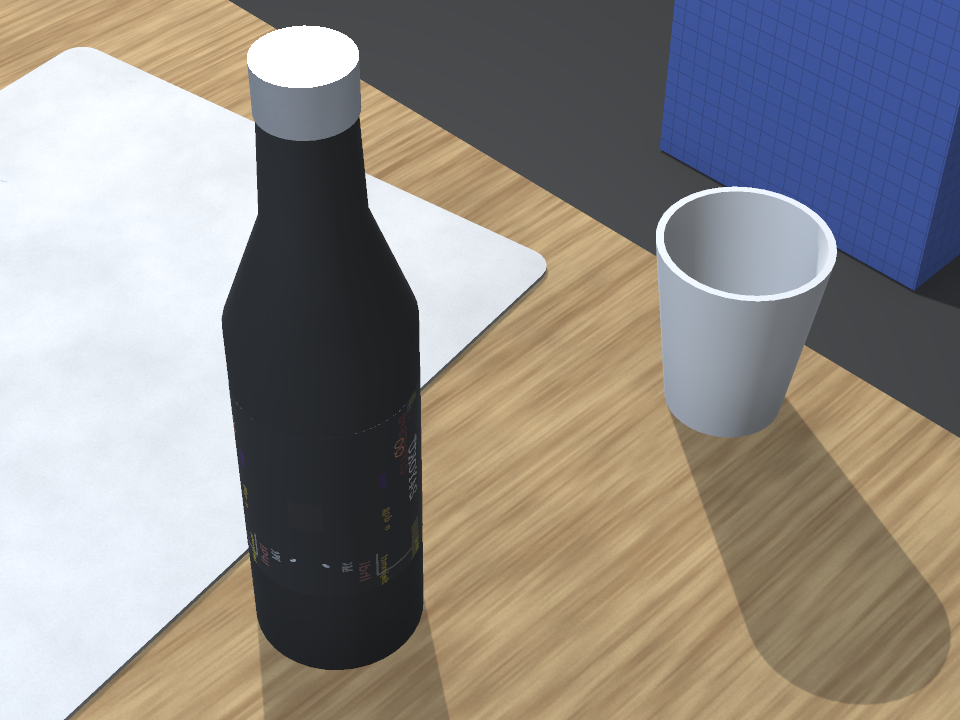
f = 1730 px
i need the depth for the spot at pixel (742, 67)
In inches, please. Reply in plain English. Seen from the camera, the spot at pixel (742, 67) lies at a depth of 77.3 inches.
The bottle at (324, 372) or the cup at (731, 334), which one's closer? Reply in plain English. Looking at the cup at (731, 334) and the bottle at (324, 372), the camera sits closer to the bottle.
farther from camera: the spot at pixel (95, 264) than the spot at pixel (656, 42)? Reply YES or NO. NO
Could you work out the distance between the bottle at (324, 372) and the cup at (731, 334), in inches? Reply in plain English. Taking depth into account, the bottle at (324, 372) and the cup at (731, 334) are 7.6 inches apart.
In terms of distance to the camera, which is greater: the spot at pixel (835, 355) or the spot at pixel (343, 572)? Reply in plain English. Of the two, the spot at pixel (835, 355) and the spot at pixel (343, 572), the farther is the spot at pixel (835, 355).
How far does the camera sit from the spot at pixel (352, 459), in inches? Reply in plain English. From the viewpoint of this photo, the spot at pixel (352, 459) is 20.9 inches away.
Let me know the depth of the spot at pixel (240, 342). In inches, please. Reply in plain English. The z-distance from the camera to the spot at pixel (240, 342) is 20.1 inches.
